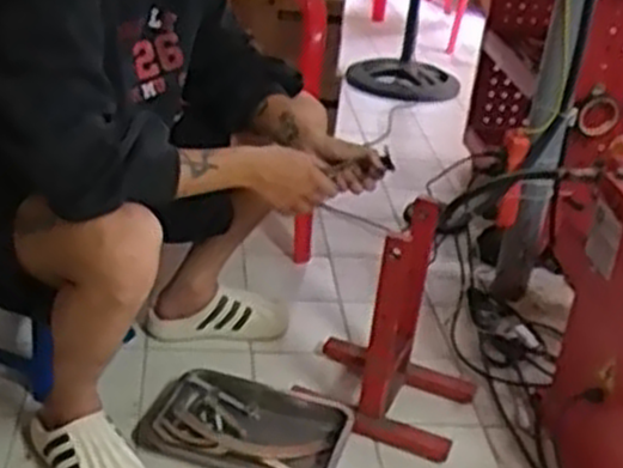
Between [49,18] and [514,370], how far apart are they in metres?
1.064

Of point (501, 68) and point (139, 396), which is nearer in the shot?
point (139, 396)

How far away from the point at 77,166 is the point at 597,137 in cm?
113.2

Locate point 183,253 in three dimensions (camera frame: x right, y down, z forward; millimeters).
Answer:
(-235, 35, 1733)

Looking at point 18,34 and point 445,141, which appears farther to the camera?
point 445,141

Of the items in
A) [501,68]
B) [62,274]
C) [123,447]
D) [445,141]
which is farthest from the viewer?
[445,141]

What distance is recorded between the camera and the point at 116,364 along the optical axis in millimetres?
1608

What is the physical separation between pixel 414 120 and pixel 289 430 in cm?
140.5

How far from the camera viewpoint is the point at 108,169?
1.098 m

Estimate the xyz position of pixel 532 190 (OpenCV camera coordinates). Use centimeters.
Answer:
(43.3, -8.5, 187.3)

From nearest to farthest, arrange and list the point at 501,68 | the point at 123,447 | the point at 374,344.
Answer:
the point at 123,447
the point at 374,344
the point at 501,68

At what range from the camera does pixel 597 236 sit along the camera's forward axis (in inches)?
57.90

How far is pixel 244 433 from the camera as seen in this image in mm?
1538

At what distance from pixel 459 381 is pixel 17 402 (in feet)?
2.528

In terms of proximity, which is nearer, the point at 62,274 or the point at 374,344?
the point at 62,274

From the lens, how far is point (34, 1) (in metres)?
1.179

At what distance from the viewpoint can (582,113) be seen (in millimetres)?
1850

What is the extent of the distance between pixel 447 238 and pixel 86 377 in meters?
0.930

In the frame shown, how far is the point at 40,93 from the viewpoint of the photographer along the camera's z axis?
4.001ft

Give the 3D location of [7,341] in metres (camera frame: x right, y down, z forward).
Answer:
(-0.537, 0.190, 1.662)

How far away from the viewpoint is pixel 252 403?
5.247 ft

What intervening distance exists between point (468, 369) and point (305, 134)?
2.032ft

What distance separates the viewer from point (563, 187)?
70.91 inches
